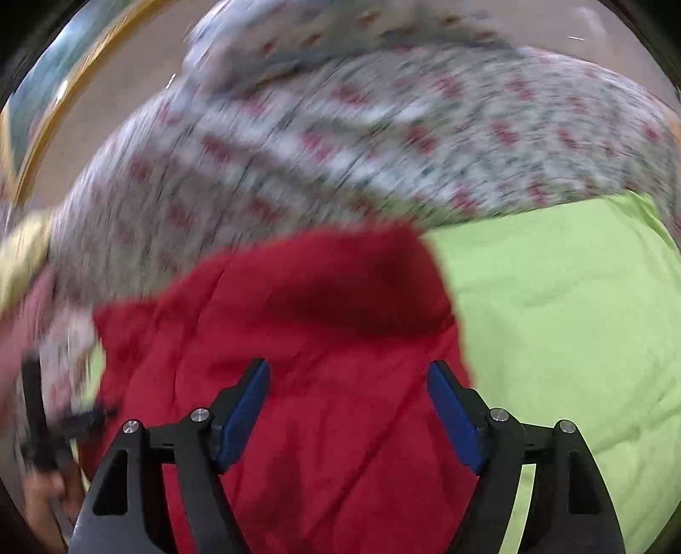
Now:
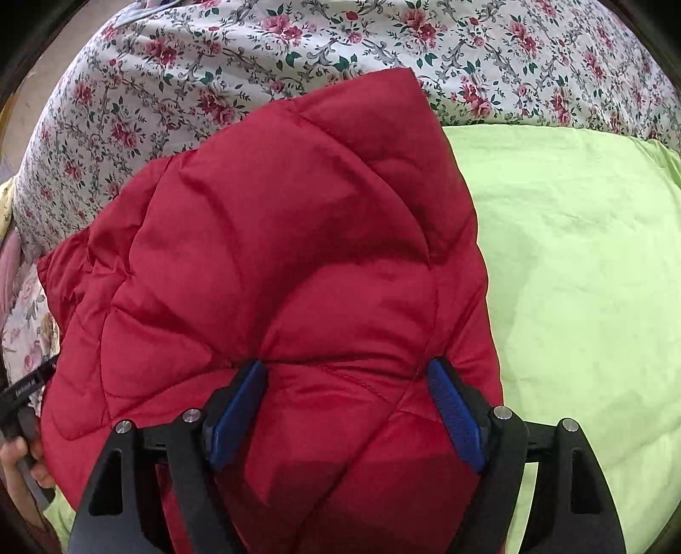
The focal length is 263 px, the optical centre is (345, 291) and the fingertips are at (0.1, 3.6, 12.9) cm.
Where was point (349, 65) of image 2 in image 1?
[367, 185]
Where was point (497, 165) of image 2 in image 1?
[479, 257]
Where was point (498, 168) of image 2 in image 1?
[480, 261]
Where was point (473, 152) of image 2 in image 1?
[460, 249]
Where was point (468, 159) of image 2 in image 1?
[457, 257]
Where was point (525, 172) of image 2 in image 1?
[500, 262]
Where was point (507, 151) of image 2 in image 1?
[488, 244]
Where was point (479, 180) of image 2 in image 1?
[463, 274]
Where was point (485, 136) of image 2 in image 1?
[470, 234]
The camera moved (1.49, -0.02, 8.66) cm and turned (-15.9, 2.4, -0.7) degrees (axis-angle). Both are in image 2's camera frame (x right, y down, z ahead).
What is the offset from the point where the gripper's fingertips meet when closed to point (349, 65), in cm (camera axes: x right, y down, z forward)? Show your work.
In image 1: (367, 185)
Lens distortion: too large to triangulate
Estimated depth ~ 18.9 cm
Right of the camera ~ 0.4 cm
Down from the camera ~ -22.5 cm
Offset = (right, down, depth) - fingertips = (0.4, -22.5, 18.9) - (0.1, 3.6, 12.9) = (0.3, -26.1, 6.0) cm
Would closing now pinch that exact spot? no
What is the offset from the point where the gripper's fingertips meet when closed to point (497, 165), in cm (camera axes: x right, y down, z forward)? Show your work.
In image 1: (479, 257)
Lens distortion: too large to triangulate
Estimated depth ~ 19.6 cm
Right of the camera ~ 14.3 cm
Down from the camera ~ -11.9 cm
Offset = (right, down, depth) - fingertips = (14.3, -11.9, 19.6) - (0.1, 3.6, 12.9) = (14.2, -15.5, 6.7) cm
Would closing now pinch that exact spot? no
